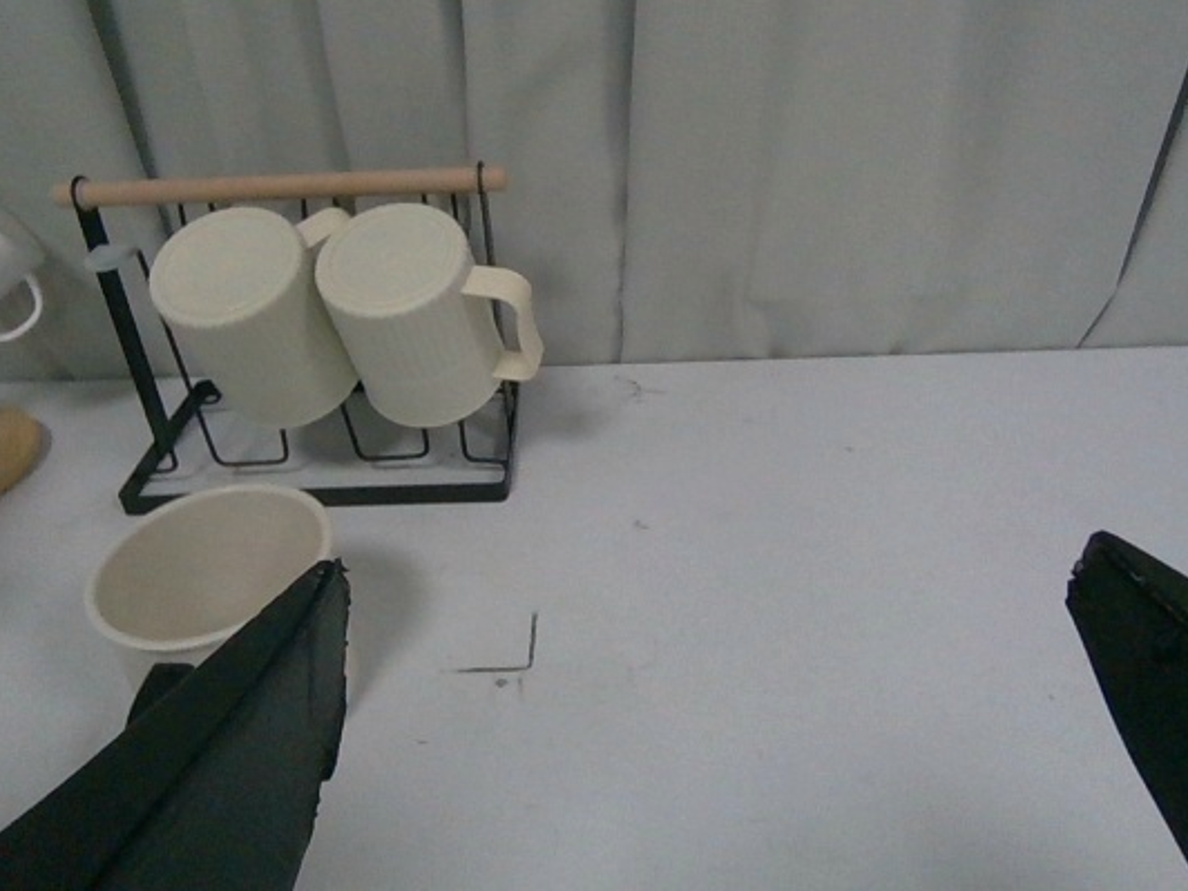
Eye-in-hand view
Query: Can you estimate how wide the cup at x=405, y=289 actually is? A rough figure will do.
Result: approximately 0.09m
